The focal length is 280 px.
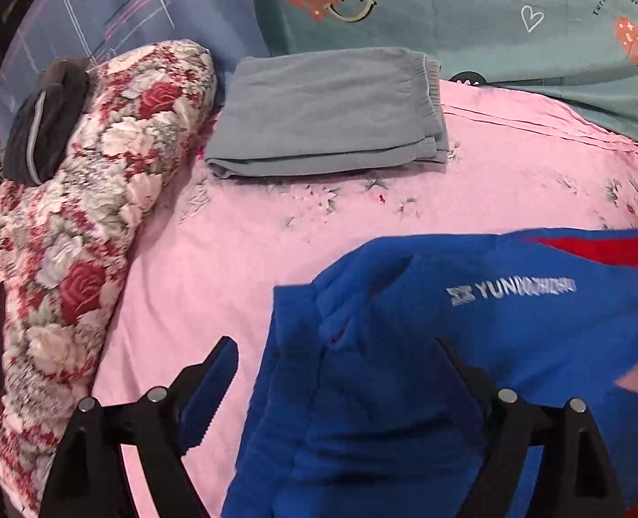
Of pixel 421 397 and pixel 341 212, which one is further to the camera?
pixel 341 212

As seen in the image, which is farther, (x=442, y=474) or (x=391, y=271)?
(x=391, y=271)

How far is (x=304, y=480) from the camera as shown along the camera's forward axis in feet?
0.41

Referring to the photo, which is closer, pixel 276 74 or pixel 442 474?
pixel 442 474

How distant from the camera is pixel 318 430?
148 millimetres

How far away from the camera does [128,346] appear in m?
0.23

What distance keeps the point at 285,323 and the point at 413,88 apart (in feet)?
0.80

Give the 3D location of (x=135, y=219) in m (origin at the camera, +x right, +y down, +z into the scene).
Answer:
(-0.233, -0.051, 0.293)

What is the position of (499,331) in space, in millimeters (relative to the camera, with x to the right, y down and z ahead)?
(126, 50, 159)

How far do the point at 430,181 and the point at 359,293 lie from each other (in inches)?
6.33

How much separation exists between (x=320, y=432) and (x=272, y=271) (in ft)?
0.48

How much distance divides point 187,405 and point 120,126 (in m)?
0.37

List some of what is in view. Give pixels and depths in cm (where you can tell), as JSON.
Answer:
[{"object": "rose-print quilt", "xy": [62, 249]}, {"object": "pants", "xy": [421, 361], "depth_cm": 16.1}, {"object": "dark pouch", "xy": [44, 119]}, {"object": "pink sheet", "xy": [223, 258], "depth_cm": 27.0}]

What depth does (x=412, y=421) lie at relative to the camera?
0.473 feet

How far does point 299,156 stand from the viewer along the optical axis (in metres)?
0.26

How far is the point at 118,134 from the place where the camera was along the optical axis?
262 millimetres

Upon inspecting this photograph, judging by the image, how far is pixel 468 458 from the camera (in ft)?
0.40

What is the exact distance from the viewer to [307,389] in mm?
165
